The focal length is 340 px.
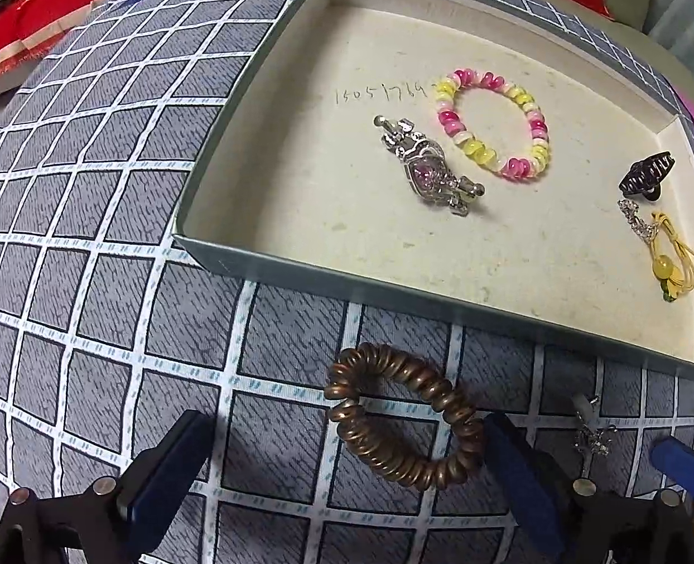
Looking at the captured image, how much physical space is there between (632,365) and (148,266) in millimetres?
174

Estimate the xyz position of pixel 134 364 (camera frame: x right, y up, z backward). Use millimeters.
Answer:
(-64, -23, -87)

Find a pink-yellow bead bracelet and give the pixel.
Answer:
[494, 123]

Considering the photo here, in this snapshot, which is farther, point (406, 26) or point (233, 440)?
point (406, 26)

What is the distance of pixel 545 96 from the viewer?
0.128 m

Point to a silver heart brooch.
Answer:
[427,173]

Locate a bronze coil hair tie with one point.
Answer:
(405, 422)

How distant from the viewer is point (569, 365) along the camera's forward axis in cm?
9.6

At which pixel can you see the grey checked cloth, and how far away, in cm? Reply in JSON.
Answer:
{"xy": [62, 271], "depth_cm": 9.4}

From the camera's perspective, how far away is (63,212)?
0.101 metres

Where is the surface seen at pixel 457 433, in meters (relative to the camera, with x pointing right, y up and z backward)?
(0.031, -0.042, -0.086)

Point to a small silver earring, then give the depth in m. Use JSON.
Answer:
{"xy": [589, 427], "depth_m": 0.090}

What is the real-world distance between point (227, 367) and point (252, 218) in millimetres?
45

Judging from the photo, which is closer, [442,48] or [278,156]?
[278,156]

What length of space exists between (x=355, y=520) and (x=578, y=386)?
0.277 feet

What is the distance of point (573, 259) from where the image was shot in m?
0.103

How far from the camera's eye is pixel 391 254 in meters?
0.102

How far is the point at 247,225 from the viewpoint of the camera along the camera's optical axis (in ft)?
0.334

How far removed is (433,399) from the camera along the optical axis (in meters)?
0.088

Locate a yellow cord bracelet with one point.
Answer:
(673, 260)

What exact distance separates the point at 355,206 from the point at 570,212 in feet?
0.267

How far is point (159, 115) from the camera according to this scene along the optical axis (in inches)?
4.51

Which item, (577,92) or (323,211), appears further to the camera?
(577,92)
